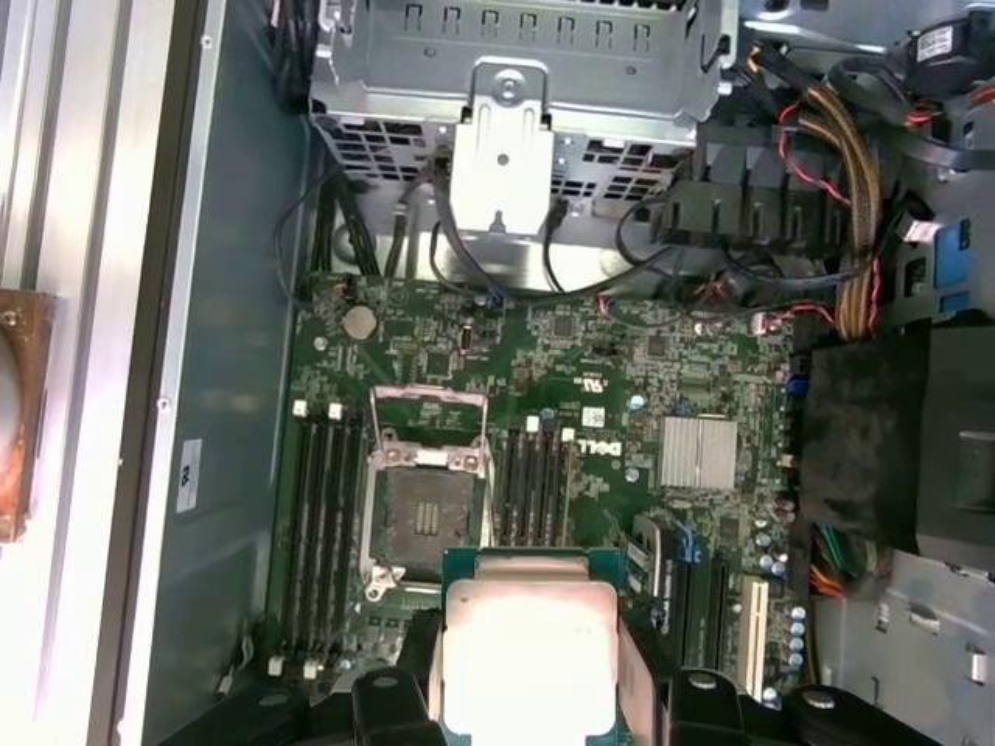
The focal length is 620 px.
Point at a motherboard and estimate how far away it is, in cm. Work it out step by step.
Pixel: (457, 420)
Endpoints: (280, 478), (778, 498)
Span in pixels = √((778 - 280)² + (498 - 478)²) = 498 px
Actual span ≈ 30.2 cm
Distance = focal length · actual span / span in pixels = 620 · 30.2 / 498 = 37.6 cm
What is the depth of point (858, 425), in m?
0.30
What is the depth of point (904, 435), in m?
0.27
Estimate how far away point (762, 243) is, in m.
0.32
